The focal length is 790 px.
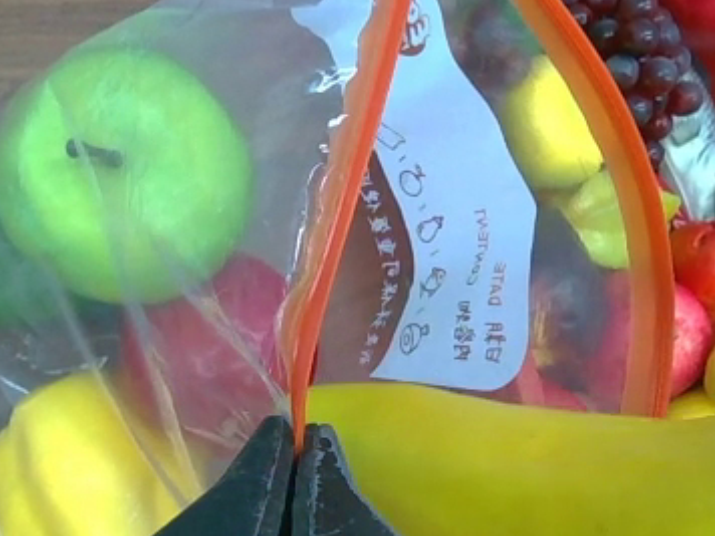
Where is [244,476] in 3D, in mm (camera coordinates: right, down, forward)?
(-15, 28, 104)

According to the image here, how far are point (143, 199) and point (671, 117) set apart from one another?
345mm

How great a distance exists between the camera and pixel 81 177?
232mm

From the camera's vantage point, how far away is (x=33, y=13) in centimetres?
35.4

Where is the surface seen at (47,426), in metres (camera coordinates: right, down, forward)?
(-0.112, 0.057, 0.276)

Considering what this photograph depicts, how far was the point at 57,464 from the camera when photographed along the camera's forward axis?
26.9 centimetres

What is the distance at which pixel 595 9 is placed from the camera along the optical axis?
0.459 metres

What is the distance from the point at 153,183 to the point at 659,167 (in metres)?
0.376

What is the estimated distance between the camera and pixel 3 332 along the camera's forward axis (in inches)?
12.11

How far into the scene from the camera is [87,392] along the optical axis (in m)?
0.284

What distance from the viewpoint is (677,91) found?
452mm

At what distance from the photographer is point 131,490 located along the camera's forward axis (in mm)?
268
